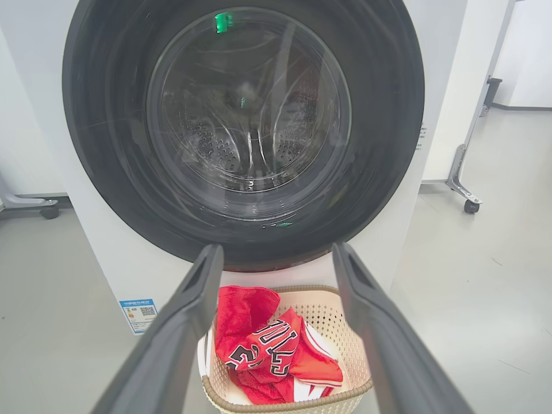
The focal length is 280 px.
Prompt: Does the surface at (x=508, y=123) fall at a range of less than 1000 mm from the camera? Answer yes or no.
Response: No

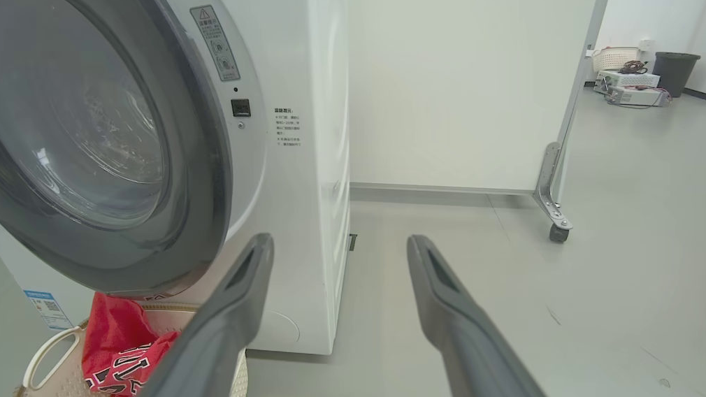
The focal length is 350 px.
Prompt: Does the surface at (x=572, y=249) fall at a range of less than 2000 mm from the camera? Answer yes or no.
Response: Yes

